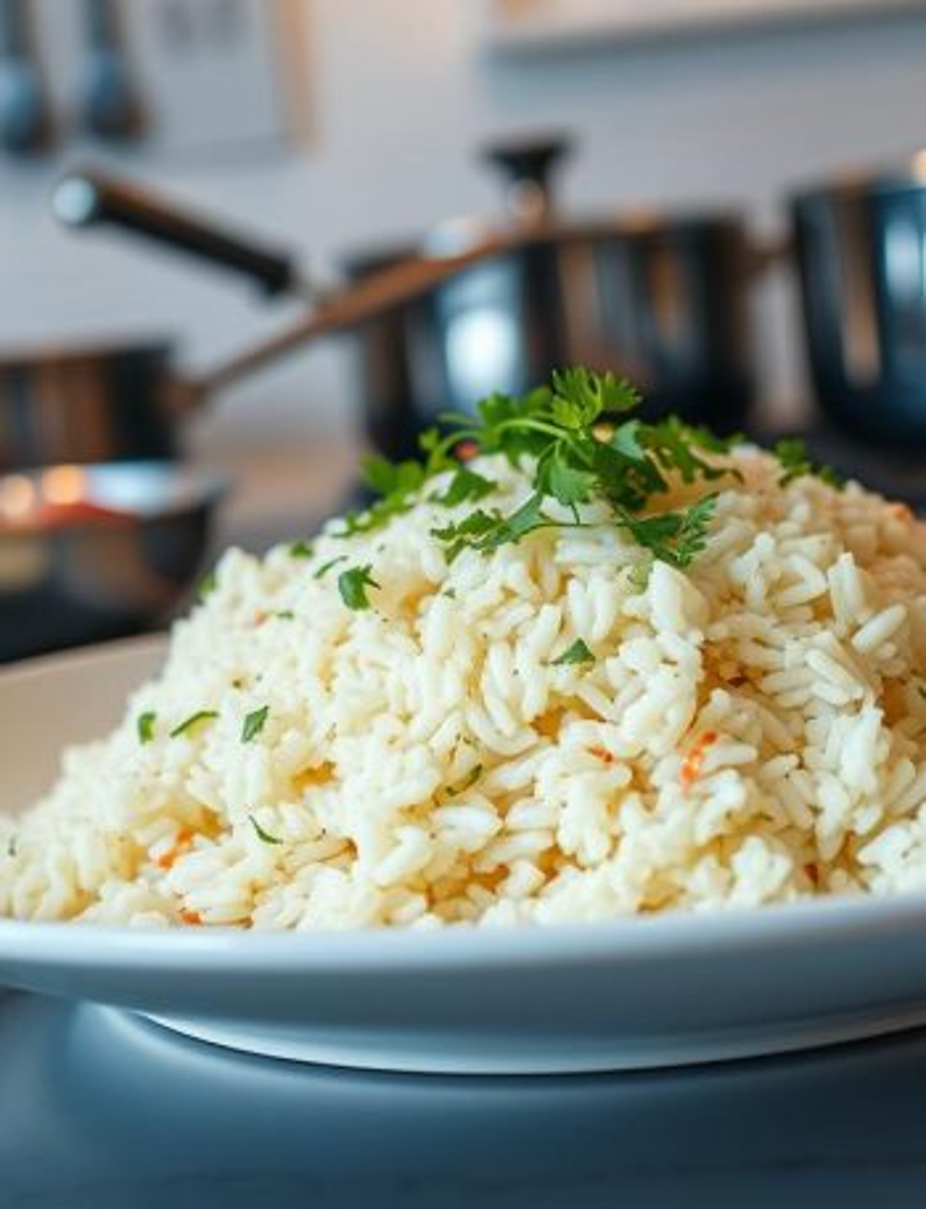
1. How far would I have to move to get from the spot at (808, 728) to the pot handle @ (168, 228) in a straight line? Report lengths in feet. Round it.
3
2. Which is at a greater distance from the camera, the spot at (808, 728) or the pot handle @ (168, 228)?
pot handle @ (168, 228)
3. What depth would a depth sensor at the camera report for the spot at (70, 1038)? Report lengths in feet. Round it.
4
